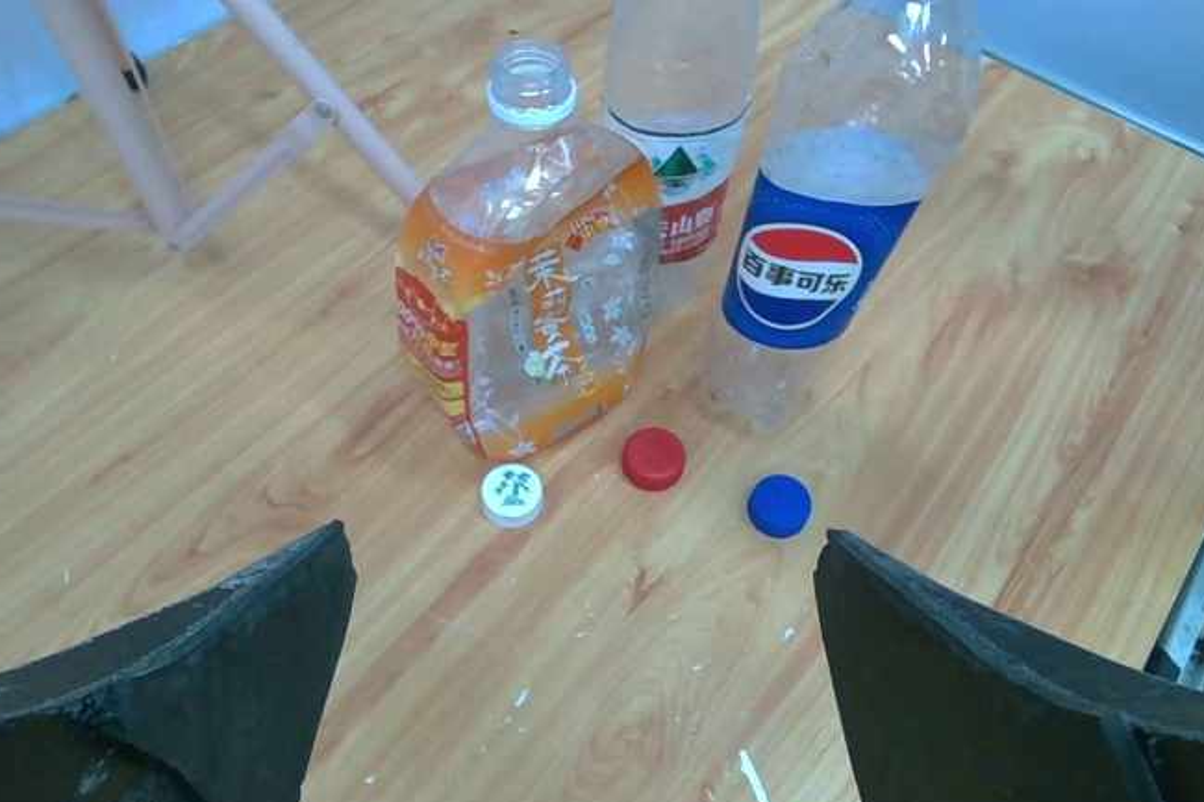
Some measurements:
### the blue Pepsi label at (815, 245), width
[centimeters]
5.2 cm

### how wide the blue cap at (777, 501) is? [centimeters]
2.8 cm

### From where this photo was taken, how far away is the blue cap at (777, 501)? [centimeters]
39.0 cm

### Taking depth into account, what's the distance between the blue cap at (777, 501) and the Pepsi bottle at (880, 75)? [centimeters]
19.8 cm

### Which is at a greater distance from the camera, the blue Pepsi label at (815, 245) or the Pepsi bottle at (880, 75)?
the blue Pepsi label

